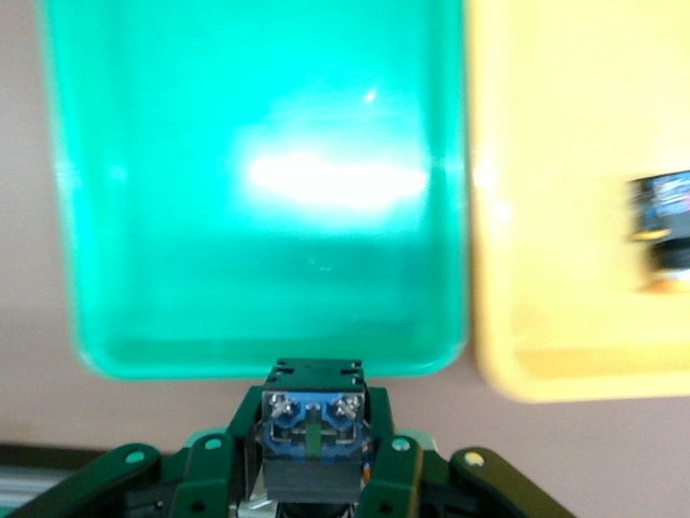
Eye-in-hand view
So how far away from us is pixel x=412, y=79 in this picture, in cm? 27.0 centimetres
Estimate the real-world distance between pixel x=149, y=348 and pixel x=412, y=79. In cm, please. 25.2 centimetres
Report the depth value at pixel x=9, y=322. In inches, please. 11.6 inches
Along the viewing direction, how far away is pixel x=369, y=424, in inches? 5.3 inches
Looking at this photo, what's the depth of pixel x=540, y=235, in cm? 27.9 centimetres
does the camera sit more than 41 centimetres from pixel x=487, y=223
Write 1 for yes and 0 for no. 0
